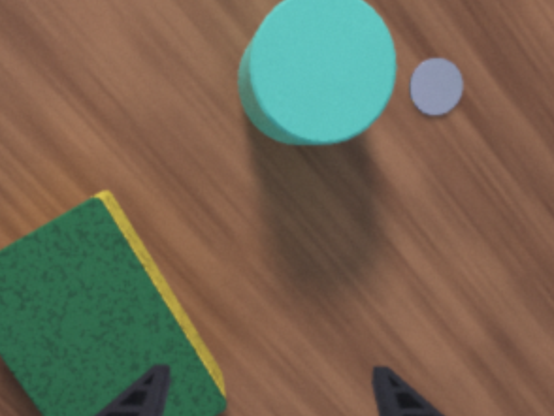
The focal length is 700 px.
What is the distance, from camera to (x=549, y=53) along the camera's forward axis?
305 millimetres

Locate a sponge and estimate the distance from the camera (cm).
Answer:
[89,320], 25.1 cm

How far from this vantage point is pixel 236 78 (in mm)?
290

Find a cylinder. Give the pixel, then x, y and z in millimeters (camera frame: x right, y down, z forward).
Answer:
[317, 68], at (13, -45, 237)

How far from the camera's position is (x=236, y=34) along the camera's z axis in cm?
28.8

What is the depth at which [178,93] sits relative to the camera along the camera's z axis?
0.287 meters

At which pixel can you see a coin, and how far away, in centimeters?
[436, 85], 29.8 centimeters

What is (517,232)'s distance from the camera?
31.0 cm

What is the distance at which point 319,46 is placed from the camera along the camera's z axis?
0.777 feet

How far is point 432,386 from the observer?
312 millimetres
